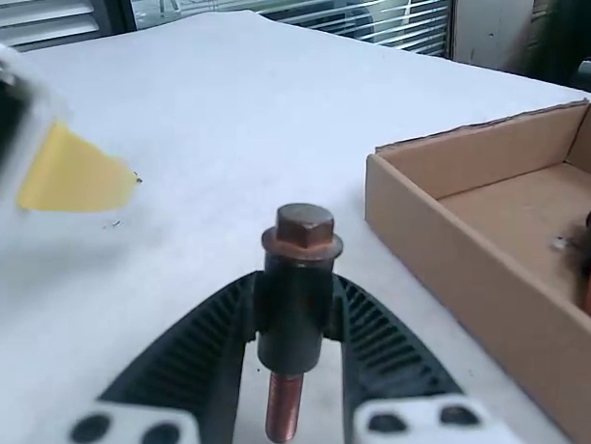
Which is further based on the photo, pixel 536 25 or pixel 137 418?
pixel 536 25

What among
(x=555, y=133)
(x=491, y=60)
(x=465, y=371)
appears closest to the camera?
(x=465, y=371)

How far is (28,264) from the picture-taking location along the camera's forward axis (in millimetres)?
211

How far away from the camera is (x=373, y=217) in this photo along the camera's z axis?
0.22 m

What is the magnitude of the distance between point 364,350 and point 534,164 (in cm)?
21.4

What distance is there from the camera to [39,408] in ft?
0.50

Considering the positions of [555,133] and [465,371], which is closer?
[465,371]

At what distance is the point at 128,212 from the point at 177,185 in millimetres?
35

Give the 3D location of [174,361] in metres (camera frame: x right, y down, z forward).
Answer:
(-0.025, 0.029, 0.092)

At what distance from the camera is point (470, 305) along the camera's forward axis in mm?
170

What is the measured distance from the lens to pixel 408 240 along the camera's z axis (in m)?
0.20

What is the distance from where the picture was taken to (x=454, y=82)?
0.41 m

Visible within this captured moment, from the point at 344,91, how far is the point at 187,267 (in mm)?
255

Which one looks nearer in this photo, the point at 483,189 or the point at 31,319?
the point at 31,319

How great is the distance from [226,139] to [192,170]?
0.05 metres

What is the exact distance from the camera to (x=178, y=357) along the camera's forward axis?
93mm

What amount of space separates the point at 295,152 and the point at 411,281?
13.8cm

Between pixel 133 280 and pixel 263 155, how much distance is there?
5.18 inches

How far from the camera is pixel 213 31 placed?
0.57 m

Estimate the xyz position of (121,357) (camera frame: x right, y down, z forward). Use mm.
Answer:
(-66, 51, 168)

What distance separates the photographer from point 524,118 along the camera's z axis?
0.23 metres

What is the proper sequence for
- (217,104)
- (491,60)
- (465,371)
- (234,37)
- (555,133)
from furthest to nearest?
(491,60) → (234,37) → (217,104) → (555,133) → (465,371)

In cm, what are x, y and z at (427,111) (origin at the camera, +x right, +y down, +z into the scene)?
(11.0, -9.2, 35.9)
